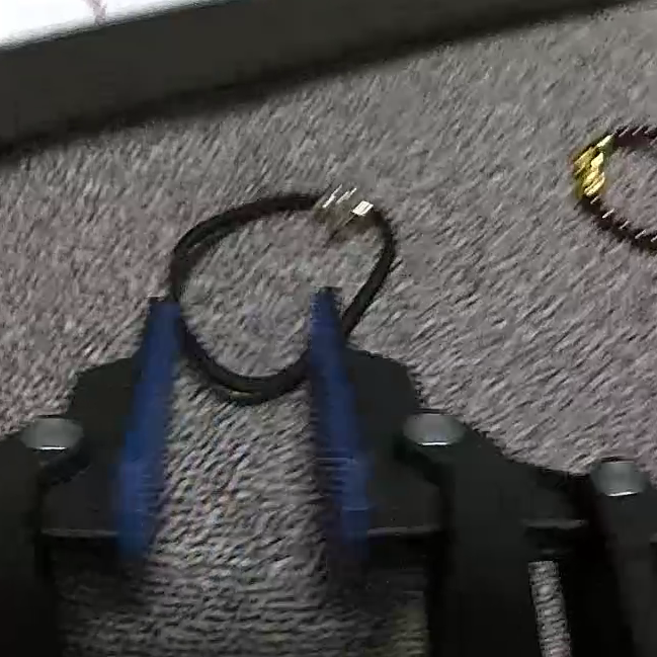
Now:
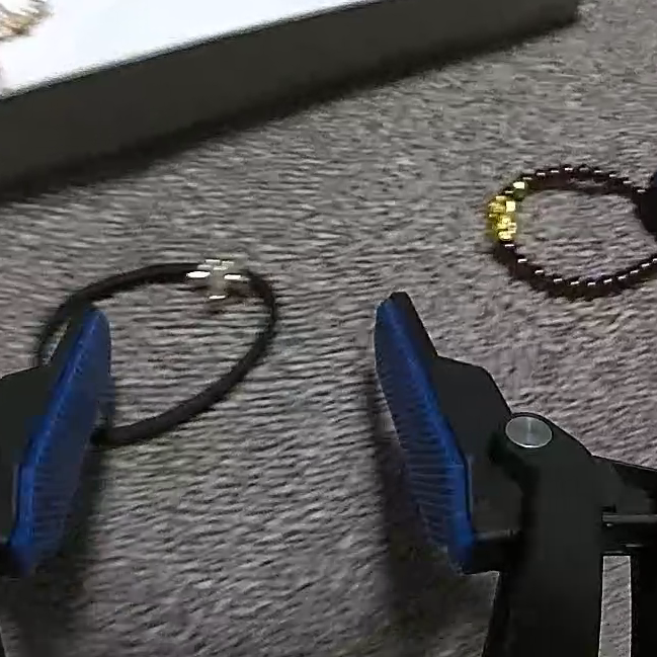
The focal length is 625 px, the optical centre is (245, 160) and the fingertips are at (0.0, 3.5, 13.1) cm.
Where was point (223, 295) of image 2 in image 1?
[344, 224]
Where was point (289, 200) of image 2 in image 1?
[399, 140]
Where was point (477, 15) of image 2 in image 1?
out of view
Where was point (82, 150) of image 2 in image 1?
[186, 83]
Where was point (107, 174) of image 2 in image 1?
[215, 107]
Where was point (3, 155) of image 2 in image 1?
[106, 83]
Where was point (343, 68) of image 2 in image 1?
[439, 19]
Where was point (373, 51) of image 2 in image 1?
[466, 5]
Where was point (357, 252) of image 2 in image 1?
[467, 192]
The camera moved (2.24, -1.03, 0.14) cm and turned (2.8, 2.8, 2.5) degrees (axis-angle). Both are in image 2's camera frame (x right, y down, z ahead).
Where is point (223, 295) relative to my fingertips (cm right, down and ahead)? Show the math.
In image 1: (344, 224)
Lens distortion: small
With the camera's turn undone = (344, 224) rotated by (-2.8, -2.8, -2.5) degrees = (317, 251)
Shift in x = 317 - 223 = 94 px
Pixels from centre = 317 - 245 = 72 px
Depth = (focal length * move right - pixels from centre * move ahead) / shift = (625 * 2.24 - 72 * 0.14) / 94 = (1400 - 10.08) / 94 = 1389.92 / 94 = 14.8 cm
Right of the camera = (x - centre x) * depth / focal length = (223 - 245) * 14.8 / 625 = -0.5 cm
Down from the camera = (y - centre y) * depth / focal length = (295 - 160) * 14.8 / 625 = 3.2 cm
Offset = (right, down, depth) - fingertips = (-0.5, 3.2, 14.8) - (0.0, 3.5, 13.1) = (-0.5, -0.3, 1.7) cm
Would closing now pinch that exact spot? no
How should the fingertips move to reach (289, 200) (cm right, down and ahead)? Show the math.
In image 1: (399, 140)
Lens distortion: small
With the camera's turn undone = (399, 140) rotated by (-2.8, -2.8, -2.5) degrees = (367, 165)
Shift in x = 367 - 289 = 78 px
Pixels from centre = 367 - 245 = 122 px
Depth = (focal length * move right - pixels from centre * move ahead) / shift = (625 * 2.24 - 122 * 0.14) / 78 = (1400 - 17.08) / 78 = 1382.92 / 78 = 17.7 cm
Right of the camera = (x - centre x) * depth / focal length = (289 - 245) * 17.7 / 625 = 1.2 cm
Down from the camera = (y - centre y) * depth / focal length = (200 - 160) * 17.7 / 625 = 1.1 cm
Offset = (right, down, depth) - fingertips = (1.2, 1.1, 17.7) - (0.0, 3.5, 13.1) = (1.2, -2.4, 4.6) cm
Would closing now pinch that exact spot? no
